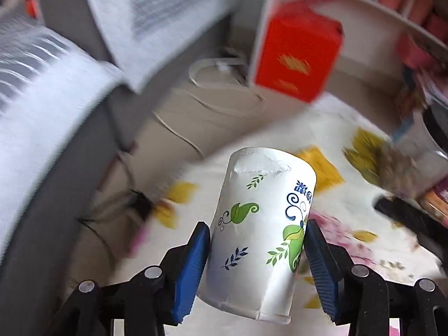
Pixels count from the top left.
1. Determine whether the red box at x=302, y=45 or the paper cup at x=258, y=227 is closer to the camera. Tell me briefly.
The paper cup is nearer.
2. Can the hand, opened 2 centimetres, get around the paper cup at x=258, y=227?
Nope.
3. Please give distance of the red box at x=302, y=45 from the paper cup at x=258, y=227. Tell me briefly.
Looks like 77.4 centimetres.
